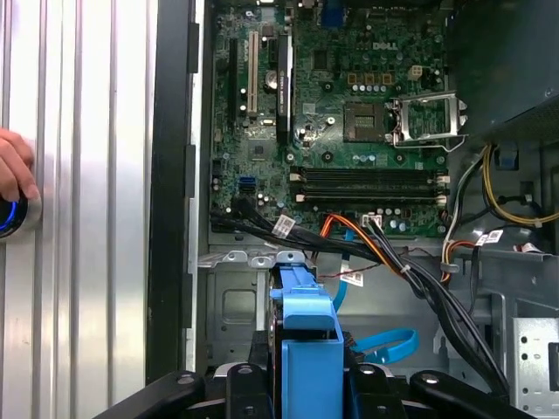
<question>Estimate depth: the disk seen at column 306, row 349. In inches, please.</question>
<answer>4.6 inches</answer>
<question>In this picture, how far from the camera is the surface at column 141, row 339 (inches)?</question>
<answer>14.5 inches</answer>
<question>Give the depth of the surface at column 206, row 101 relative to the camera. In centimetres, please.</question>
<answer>33.3 centimetres</answer>
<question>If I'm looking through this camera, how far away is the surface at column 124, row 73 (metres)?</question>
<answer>0.385 metres</answer>
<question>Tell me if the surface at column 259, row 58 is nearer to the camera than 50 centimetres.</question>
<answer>yes</answer>
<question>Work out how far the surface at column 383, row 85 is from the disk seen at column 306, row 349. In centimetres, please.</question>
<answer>31.8 centimetres</answer>
